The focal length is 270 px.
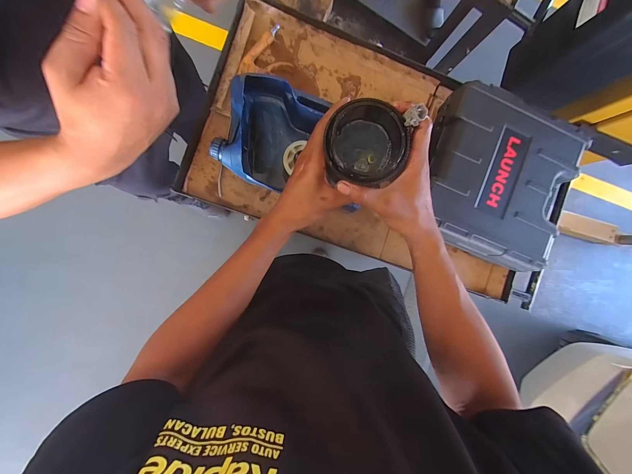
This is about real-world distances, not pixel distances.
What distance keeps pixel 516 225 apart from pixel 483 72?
1.26 m

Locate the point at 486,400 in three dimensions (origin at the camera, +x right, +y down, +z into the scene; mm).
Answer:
(209, 201, 337)

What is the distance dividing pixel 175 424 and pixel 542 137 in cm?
75.7

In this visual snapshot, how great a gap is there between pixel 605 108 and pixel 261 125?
952 mm

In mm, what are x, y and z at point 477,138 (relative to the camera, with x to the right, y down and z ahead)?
(323, -196, 548)

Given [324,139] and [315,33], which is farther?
[315,33]

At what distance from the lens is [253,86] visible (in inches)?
23.52

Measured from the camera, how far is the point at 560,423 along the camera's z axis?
0.29m

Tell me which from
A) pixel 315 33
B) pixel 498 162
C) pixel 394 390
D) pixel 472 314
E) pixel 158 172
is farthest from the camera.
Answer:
pixel 158 172

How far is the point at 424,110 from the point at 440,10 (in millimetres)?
1627

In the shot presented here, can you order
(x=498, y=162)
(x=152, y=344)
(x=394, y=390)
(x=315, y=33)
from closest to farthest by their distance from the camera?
(x=394, y=390)
(x=152, y=344)
(x=498, y=162)
(x=315, y=33)

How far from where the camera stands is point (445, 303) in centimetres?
36.4

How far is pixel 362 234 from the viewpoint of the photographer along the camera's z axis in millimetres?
653

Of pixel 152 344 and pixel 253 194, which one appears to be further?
pixel 253 194

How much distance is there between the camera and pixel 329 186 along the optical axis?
1.186 ft

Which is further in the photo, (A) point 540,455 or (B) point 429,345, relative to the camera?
(B) point 429,345

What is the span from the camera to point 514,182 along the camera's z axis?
552 millimetres

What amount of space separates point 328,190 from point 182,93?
620mm

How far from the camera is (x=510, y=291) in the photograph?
671 mm

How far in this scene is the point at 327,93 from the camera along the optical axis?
642 millimetres

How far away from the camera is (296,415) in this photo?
235mm

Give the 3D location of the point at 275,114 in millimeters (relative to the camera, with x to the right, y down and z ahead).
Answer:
(-100, -304, 680)

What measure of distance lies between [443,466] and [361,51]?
0.74m
